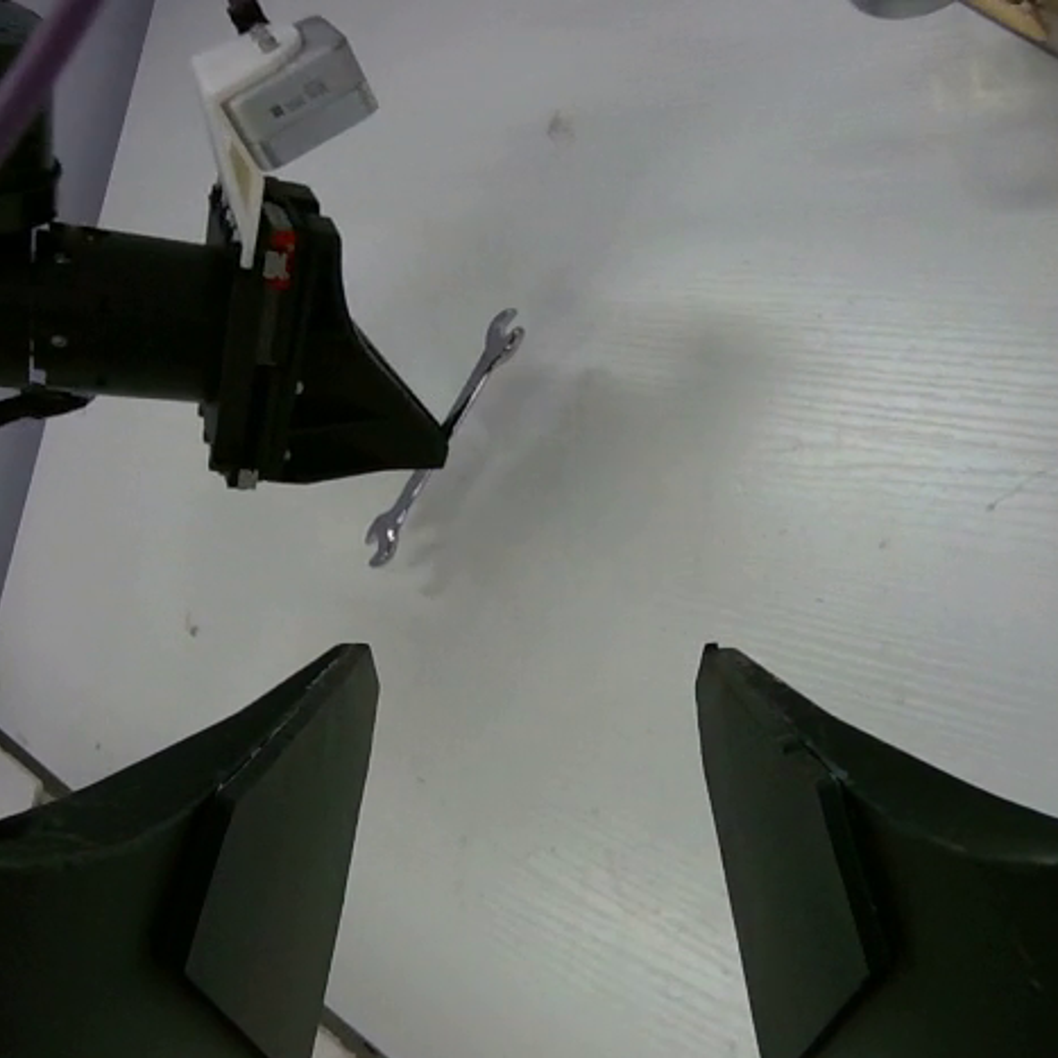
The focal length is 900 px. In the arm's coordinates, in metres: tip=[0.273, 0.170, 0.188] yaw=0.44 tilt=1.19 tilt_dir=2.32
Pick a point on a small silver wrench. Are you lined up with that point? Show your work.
Small silver wrench: pixel (501, 340)
Spot straight below the gripper: (879, 705)
Offset right in the picture ≈ -0.154 m
Offset up in the picture ≈ 0.172 m
Picture right, in the arm's axes = (cos(yaw), sin(yaw)) = (cos(0.44), sin(0.44)) = (0.905, 0.426)
Picture up, in the arm's axes = (-sin(yaw), cos(yaw)) = (-0.426, 0.905)
Move = offset right · picture right + offset up · picture up = -0.154 · (0.905, 0.426) + 0.172 · (-0.426, 0.905) = (-0.213, 0.090) m
New position = tip + move = (0.273, 0.170) + (-0.213, 0.090) = (0.060, 0.260) m
Length of the move = √((-0.213)² + 0.090²) = 0.231 m
Lined up (within 0.02 m)? 0.231 ≥ 0.02, so no
